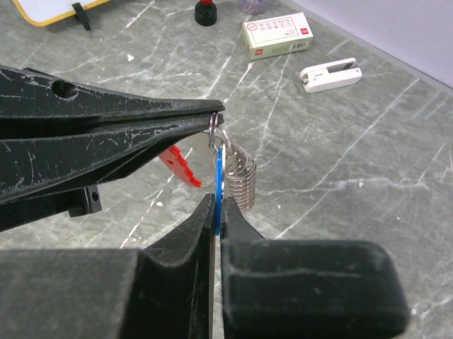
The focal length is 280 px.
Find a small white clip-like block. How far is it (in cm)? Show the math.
Location: (335, 74)
Opposite edges: (302, 81), (359, 69)
Apparent span = sqrt((359 - 302)^2 + (81 - 69)^2) = 58 px
Actual span ≈ 10.0 cm
Distance from the camera = focal length * actual span / apparent span = 280 * 10.0 / 58 = 48.3 cm
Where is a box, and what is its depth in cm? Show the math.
Location: (272, 37)
Opposite edges: (244, 42), (311, 29)
Apparent span = sqrt((311 - 244)^2 + (42 - 29)^2) = 68 px
Actual span ≈ 11.7 cm
Distance from the camera = focal length * actual span / apparent span = 280 * 11.7 / 68 = 48.2 cm
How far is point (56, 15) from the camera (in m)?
0.450
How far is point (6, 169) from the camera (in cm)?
9.3
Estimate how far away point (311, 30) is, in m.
0.525
